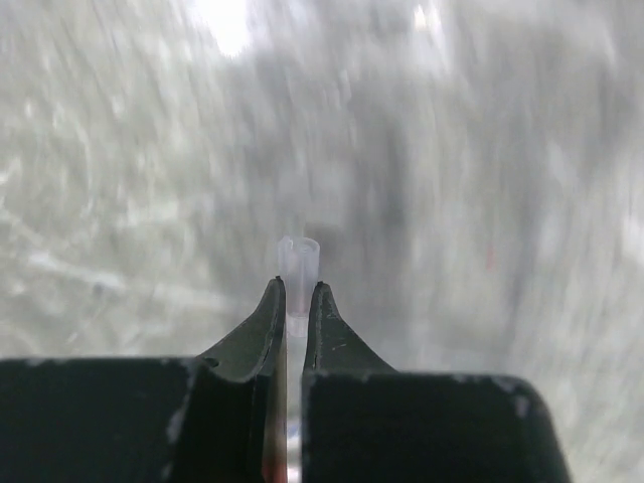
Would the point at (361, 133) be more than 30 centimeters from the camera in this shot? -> No.
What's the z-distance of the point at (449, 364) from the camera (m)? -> 0.185 meters.
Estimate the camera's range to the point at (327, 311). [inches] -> 4.3 inches.
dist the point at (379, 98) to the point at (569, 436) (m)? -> 0.200 meters.
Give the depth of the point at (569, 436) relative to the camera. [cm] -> 20.4 centimeters.
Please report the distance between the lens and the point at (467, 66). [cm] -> 12.1 centimeters.
